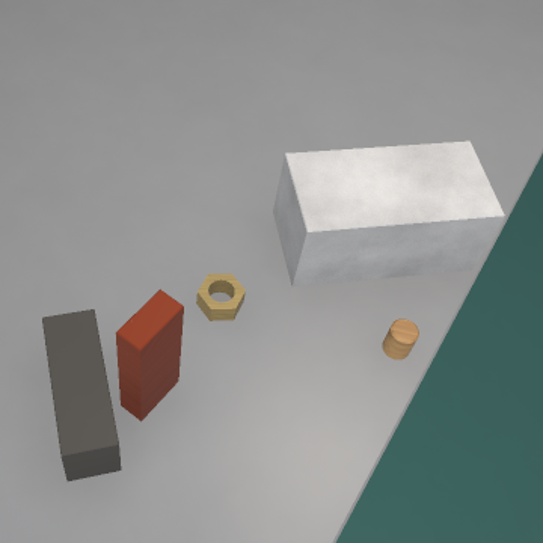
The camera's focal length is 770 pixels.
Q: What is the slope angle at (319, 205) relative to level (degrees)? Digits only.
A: 0
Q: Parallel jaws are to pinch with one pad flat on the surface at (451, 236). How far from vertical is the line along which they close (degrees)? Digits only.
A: 90
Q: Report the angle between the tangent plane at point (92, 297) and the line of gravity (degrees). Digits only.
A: 90
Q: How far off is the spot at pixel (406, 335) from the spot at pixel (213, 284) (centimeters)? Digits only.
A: 14.9
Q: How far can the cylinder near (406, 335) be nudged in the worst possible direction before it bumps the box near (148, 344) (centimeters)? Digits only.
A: 15.7
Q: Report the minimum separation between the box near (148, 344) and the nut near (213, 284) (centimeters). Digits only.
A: 5.5
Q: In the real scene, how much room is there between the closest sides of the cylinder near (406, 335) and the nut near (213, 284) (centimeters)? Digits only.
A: 11.1
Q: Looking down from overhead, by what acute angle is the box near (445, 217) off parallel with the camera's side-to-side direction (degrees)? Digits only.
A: 11
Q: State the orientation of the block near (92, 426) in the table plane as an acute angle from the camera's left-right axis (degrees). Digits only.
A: 74
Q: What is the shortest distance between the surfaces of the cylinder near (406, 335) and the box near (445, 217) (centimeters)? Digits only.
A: 5.3
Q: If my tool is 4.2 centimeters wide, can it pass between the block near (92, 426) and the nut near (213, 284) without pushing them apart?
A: yes
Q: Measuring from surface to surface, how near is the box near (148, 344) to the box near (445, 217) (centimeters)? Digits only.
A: 12.3
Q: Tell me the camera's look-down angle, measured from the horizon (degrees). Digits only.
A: 54
